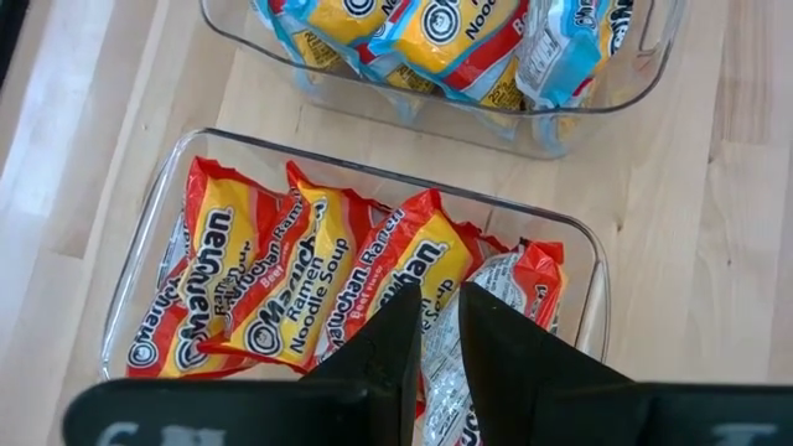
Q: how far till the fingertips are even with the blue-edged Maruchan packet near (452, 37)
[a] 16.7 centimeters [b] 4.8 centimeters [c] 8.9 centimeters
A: [a]
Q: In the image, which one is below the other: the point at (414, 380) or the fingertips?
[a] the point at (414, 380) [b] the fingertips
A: [a]
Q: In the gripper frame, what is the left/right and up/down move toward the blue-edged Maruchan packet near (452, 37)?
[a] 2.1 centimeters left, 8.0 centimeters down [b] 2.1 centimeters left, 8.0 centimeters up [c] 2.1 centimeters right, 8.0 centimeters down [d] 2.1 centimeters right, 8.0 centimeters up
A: [d]
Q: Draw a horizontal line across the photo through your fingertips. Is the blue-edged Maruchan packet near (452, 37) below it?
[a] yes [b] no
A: [b]
